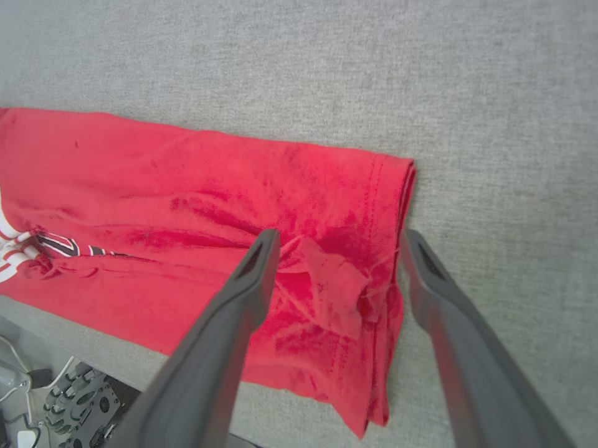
> Please estimate how far pixel x=294, y=127 lies from pixel x=537, y=184. [cm] Just the number.
12.0
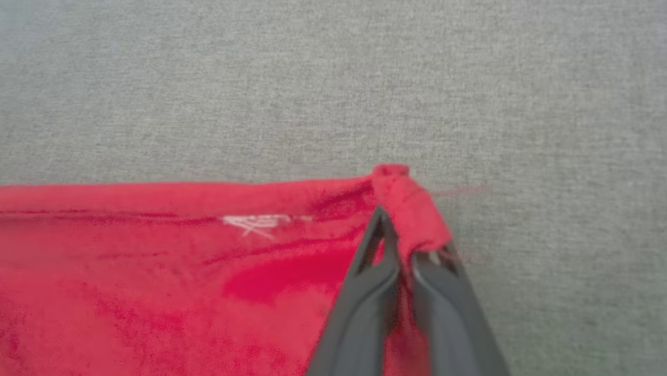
> Please estimate how far pixel x=226, y=175 lies from pixel x=282, y=324. [cm] Just the number.
7.2
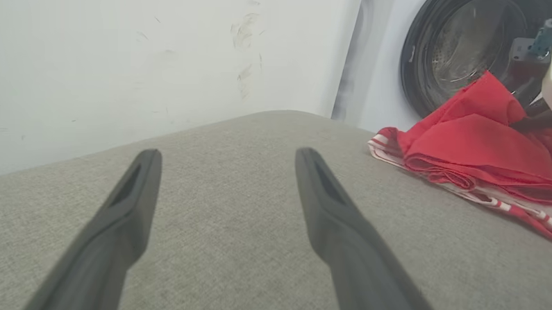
> Please estimate how far pixel x=387, y=49 lies from pixel x=240, y=194. [cm] Just the number.
62.0
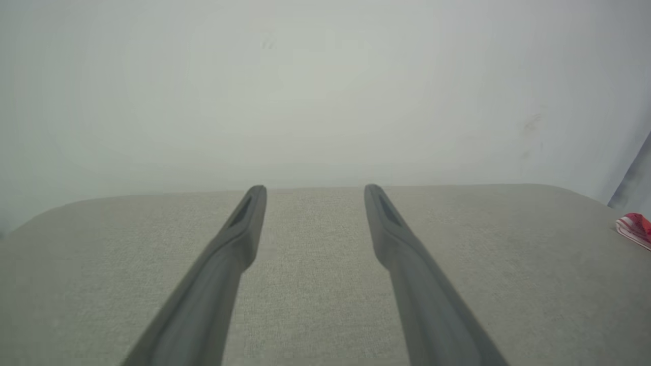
> Please estimate how far pixel x=83, y=213 lies from pixel x=569, y=26. [cm] Just the number.
111.8
